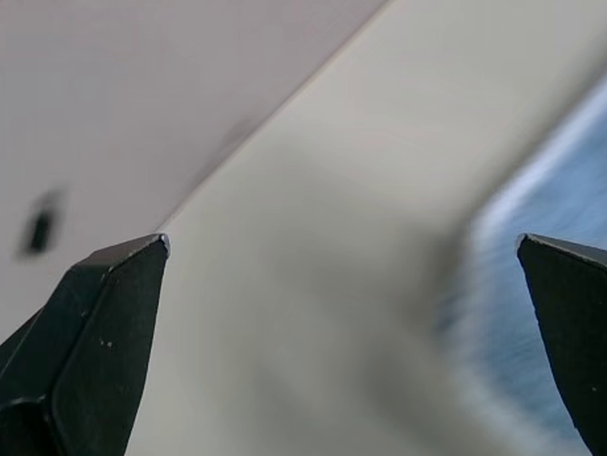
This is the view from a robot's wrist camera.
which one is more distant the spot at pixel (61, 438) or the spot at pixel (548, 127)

spot at pixel (548, 127)

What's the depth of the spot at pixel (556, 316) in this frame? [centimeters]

9

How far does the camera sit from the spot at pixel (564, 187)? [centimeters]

19

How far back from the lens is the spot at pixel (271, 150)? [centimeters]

24

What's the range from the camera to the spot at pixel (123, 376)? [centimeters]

8

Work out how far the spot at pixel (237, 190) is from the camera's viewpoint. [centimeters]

24

